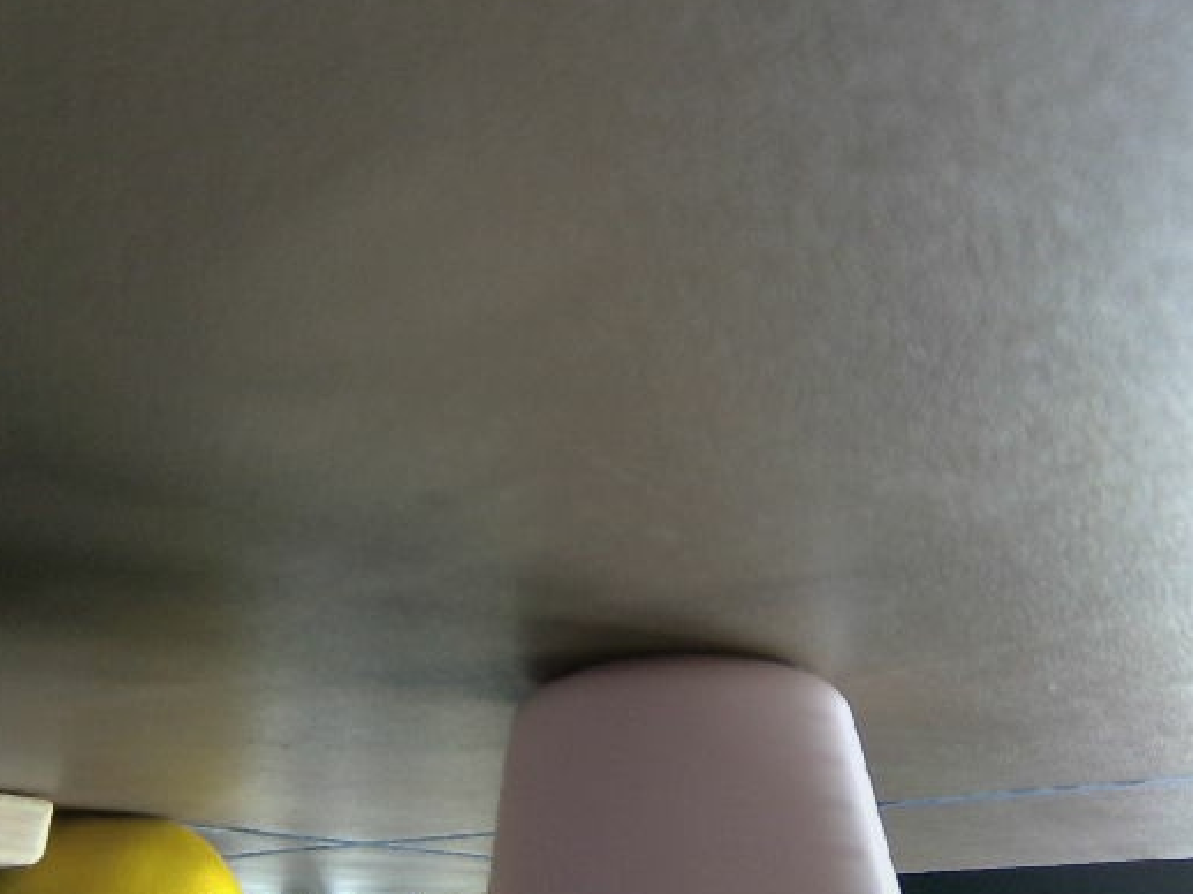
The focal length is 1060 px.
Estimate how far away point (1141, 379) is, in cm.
8.8
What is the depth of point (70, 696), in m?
0.184
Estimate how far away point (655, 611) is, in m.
0.146
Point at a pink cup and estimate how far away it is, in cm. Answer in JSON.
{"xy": [694, 853], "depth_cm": 14.1}
